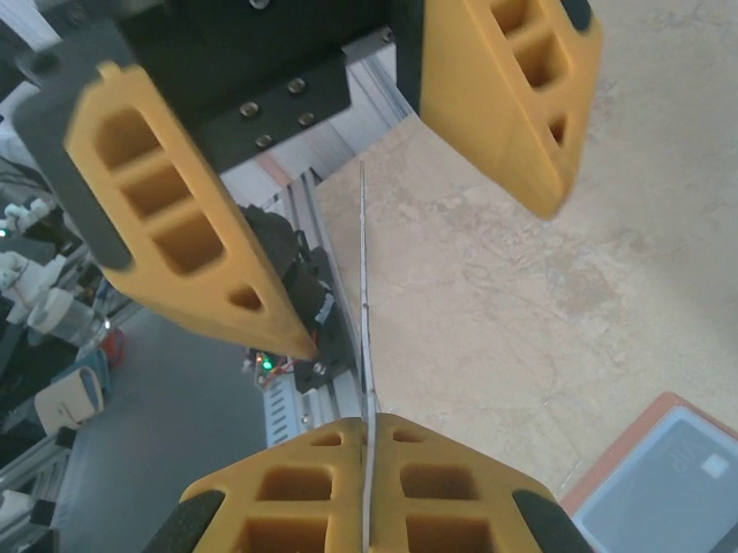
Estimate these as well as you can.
Is distance camera to the spot at pixel (22, 404) smaller than 38 centimeters? Write 1 for yes and 0 for no.
0
Need depth of the spot at pixel (454, 240) from the camera. Use centimeters. Answer in a sentence.
Relative to the camera, the spot at pixel (454, 240) sits at a depth of 47.2 centimeters.
Is the spot at pixel (565, 281) less than 60 centimeters out from the lens? Write 1 for yes and 0 for no.
1
nearer the camera? the spot at pixel (266, 85) or the spot at pixel (156, 106)
Answer in a sentence.
Of the spot at pixel (266, 85) and the spot at pixel (156, 106), the camera is closer to the spot at pixel (156, 106).
